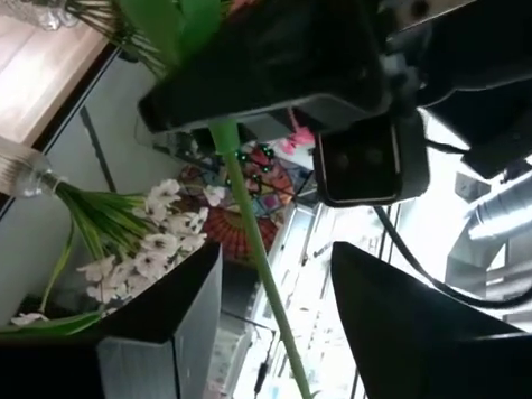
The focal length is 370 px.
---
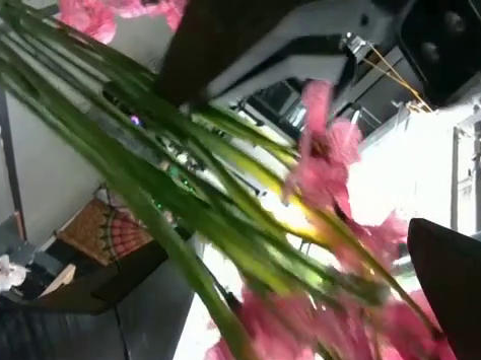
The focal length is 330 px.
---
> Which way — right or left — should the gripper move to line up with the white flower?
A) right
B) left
B
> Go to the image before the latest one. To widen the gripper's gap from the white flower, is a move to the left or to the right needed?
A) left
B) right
B
